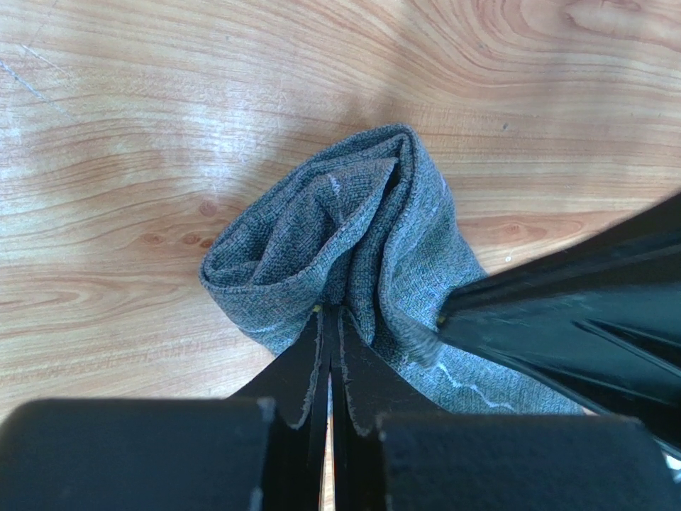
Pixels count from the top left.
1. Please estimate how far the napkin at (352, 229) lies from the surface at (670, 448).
106 millimeters.
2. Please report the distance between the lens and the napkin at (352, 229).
130 millimeters.
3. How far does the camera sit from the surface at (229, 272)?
136 millimeters.
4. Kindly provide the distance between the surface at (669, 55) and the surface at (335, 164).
189 millimeters.
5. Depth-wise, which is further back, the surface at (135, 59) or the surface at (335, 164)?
The surface at (335, 164).
